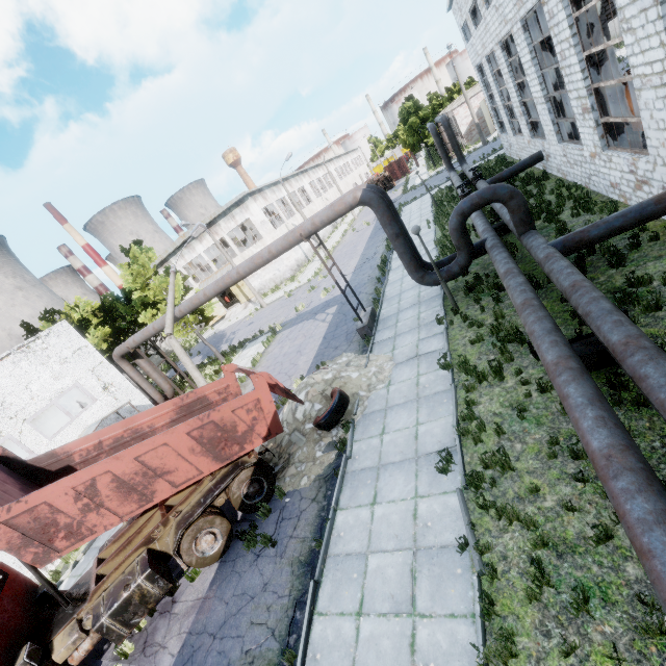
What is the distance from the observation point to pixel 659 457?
512 centimetres

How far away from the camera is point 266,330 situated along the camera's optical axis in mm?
25516

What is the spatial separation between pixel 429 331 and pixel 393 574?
25.6 ft

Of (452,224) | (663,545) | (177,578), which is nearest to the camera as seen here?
(663,545)

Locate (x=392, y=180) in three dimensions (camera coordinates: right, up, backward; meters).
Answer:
(9.83, 25.05, -54.72)

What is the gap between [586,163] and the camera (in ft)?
43.1

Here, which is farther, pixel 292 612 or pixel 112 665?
pixel 112 665

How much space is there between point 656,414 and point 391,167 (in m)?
62.6

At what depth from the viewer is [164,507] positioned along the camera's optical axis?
29.2ft

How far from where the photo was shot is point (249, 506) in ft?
29.5

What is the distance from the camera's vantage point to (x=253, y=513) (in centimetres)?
935

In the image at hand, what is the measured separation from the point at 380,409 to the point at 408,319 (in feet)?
16.1

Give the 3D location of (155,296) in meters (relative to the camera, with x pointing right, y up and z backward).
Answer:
(-11.86, 2.47, -22.25)

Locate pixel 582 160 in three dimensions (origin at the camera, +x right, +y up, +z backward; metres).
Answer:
(10.02, 6.92, -13.38)

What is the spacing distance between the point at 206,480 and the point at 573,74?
55.9 ft

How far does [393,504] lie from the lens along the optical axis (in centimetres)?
708

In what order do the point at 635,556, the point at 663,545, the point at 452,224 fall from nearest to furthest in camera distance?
the point at 663,545 < the point at 635,556 < the point at 452,224

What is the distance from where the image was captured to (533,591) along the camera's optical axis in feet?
15.3

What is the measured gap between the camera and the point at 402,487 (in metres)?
7.30

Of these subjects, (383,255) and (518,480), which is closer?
(518,480)

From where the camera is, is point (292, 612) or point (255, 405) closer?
point (292, 612)

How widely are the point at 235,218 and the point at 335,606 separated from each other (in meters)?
36.4

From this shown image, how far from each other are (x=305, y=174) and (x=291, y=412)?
48.4 meters
